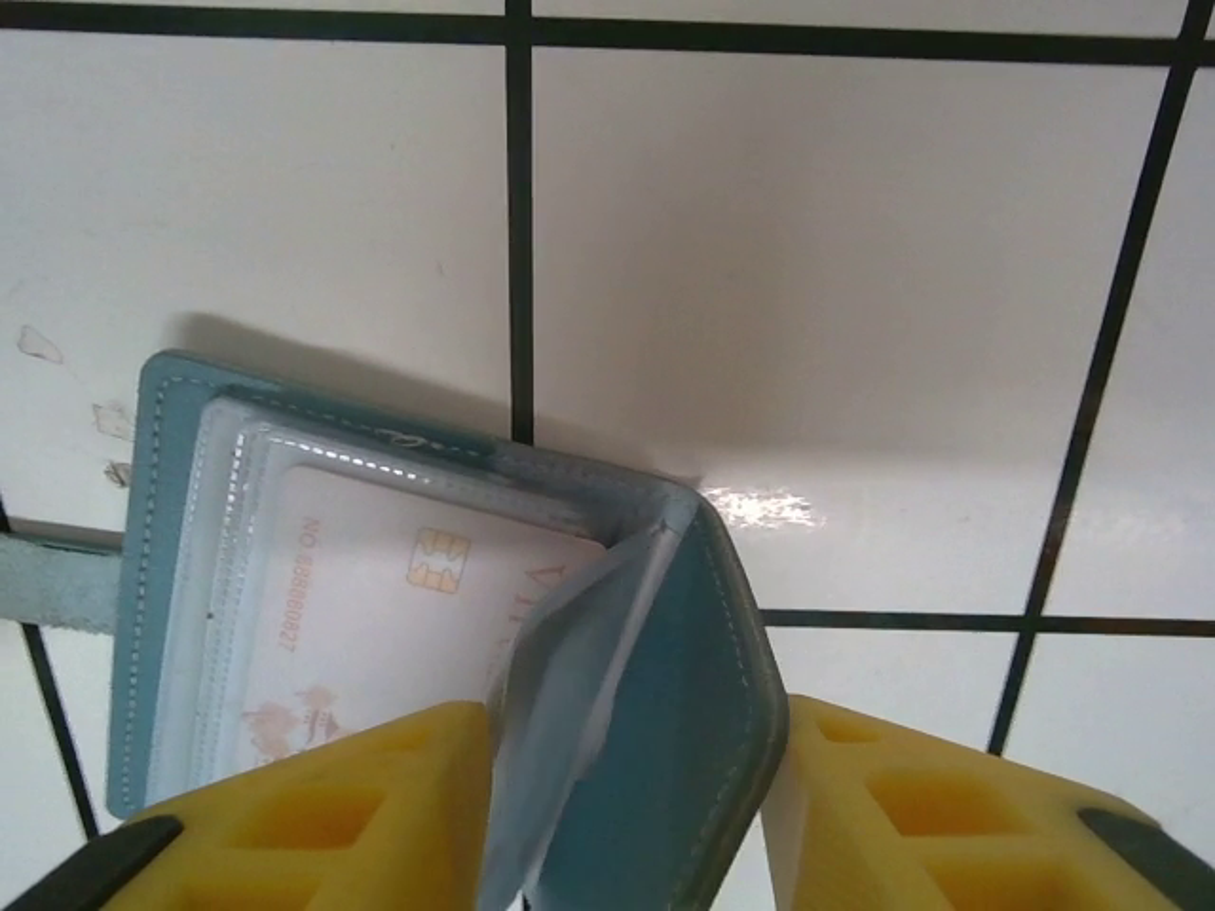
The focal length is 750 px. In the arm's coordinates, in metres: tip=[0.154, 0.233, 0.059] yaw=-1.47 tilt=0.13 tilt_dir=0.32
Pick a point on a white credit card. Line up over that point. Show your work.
White credit card: pixel (380, 572)
Where the gripper would land: (626, 594)
Offset right in the image ≈ -0.042 m
Offset up in the image ≈ 0.004 m
Image right, in the arm's axes = (cos(yaw), sin(yaw)) = (cos(-1.47), sin(-1.47)) = (0.101, -0.995)
Image up, in the arm's axes = (-sin(yaw), cos(yaw)) = (0.995, 0.101)
Move = offset right × image right + offset up × image up = -0.042 × (0.101, -0.995) + 0.004 × (0.995, 0.101) = (0.000, 0.042) m
Target = tip + move = (0.154, 0.233) + (0.000, 0.042) = (0.154, 0.275) m
Length of the move = √(0.000² + 0.042²) = 0.042 m
Already lined up (within 0.02 m)? 0.042 ≥ 0.02, so no
